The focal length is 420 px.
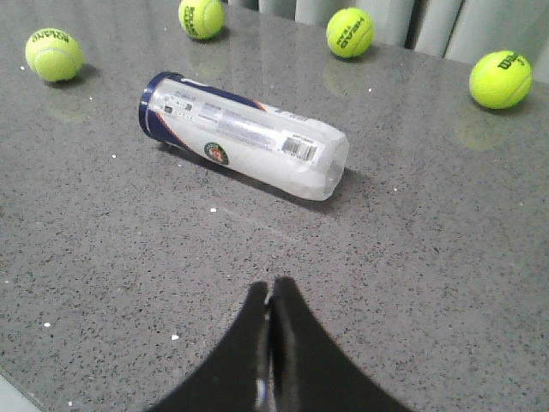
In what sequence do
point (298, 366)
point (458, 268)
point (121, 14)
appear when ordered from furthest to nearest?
point (121, 14)
point (458, 268)
point (298, 366)

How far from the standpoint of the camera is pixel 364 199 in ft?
1.40

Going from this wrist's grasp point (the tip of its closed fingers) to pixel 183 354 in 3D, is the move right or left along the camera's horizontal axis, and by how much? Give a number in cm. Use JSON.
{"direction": "left", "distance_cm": 6.9}

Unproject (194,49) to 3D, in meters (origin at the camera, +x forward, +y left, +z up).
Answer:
(0.662, 0.121, 0.229)

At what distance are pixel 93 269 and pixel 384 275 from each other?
0.829 ft

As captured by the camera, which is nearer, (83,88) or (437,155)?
(437,155)

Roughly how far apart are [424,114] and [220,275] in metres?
0.33

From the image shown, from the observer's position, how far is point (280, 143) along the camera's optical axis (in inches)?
15.21

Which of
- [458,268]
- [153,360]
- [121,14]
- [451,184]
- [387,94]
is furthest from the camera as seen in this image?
[121,14]

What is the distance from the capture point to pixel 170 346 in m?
0.32

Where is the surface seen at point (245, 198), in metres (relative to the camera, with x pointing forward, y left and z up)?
(0.431, 0.027, -0.003)

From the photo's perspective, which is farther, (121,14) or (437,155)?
(121,14)

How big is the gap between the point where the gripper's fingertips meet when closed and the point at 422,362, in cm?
23.8

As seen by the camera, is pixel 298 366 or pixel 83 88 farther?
pixel 83 88

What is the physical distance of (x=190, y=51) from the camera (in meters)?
0.66

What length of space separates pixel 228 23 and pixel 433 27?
33.0 cm

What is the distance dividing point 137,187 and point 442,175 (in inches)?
12.67

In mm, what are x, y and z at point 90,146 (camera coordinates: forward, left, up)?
(495, 211, 58)

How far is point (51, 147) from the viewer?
0.49 m

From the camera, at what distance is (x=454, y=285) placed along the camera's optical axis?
35.5 cm

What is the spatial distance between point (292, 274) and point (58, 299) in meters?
0.20

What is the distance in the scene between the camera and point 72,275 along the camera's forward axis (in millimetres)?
368

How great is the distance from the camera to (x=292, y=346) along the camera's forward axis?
8.0 cm

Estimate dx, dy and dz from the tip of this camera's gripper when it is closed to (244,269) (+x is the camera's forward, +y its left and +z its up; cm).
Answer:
(25.2, 2.7, -3.2)

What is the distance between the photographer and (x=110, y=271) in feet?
1.21

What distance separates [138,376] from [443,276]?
25.5 centimetres

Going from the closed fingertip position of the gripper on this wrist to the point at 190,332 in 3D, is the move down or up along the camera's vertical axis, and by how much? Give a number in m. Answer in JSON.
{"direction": "down", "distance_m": 0.074}
